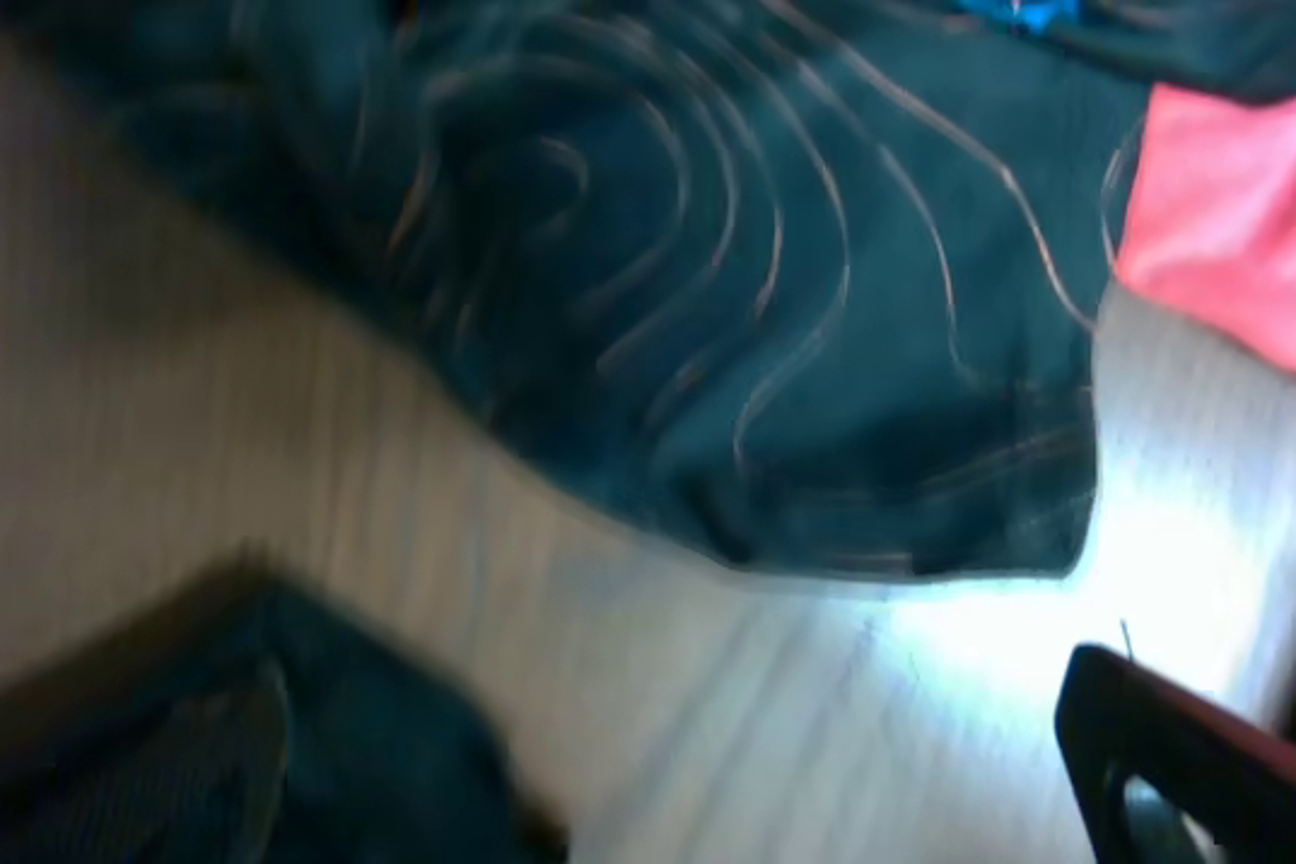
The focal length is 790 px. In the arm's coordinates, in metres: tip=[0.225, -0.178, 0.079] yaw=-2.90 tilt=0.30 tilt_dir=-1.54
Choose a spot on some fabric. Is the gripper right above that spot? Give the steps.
Fabric: pixel (1287, 203)
Going straight down, the gripper lands at: (643, 520)
Offset right in the picture ≈ 0.148 m
Offset up in the picture ≈ 0.076 m
Picture right, in the arm's axes = (cos(yaw), sin(yaw)) = (cos(-2.90), sin(-2.90)) = (-0.971, -0.239)
Picture up, in the arm's axes = (-sin(yaw), cos(yaw)) = (0.239, -0.971)
Move = offset right × picture right + offset up × picture up = 0.148 × (-0.971, -0.239) + 0.076 × (0.239, -0.971) = (-0.126, -0.109) m
Target = tip + move = (0.225, -0.178) + (-0.126, -0.109) = (0.099, -0.287) m
Length of the move = √((-0.126)² + (-0.109)²) = 0.167 m
Lined up (within 0.02 m)? 0.167 ≥ 0.02, so no
